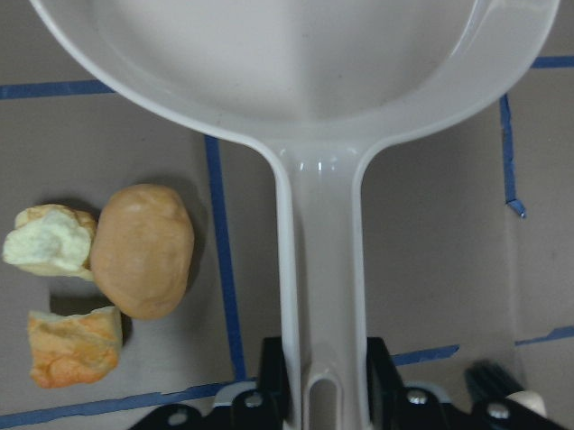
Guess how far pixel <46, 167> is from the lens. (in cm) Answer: around 30.5cm
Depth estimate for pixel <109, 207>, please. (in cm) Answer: around 27.2cm
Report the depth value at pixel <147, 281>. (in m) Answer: around 0.267m
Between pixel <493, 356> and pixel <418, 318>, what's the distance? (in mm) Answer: around 78mm
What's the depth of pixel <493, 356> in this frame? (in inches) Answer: around 14.2in
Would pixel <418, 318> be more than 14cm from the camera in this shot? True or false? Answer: true
